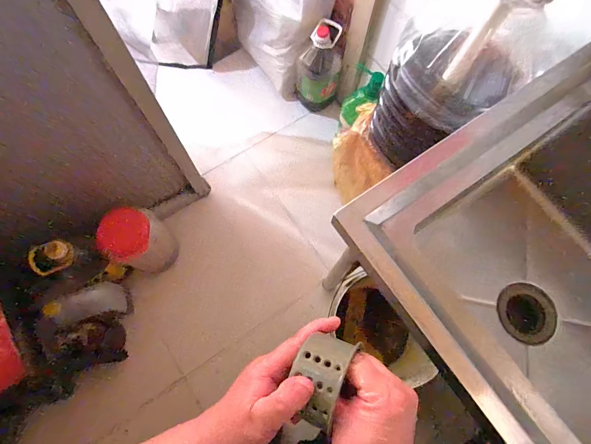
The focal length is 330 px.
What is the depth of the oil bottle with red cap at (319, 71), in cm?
127.6
